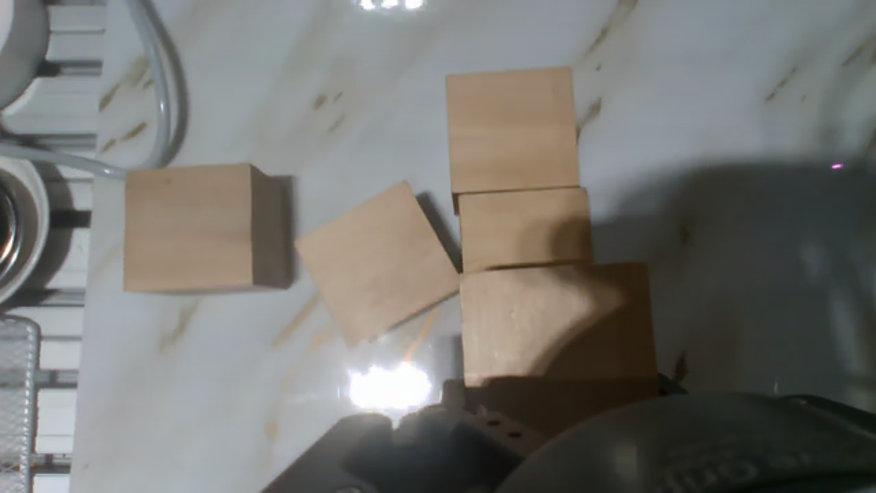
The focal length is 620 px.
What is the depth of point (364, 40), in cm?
36.1
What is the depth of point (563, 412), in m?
0.181
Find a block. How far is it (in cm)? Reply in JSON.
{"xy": [375, 259], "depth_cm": 28.6}
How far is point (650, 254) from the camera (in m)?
0.340
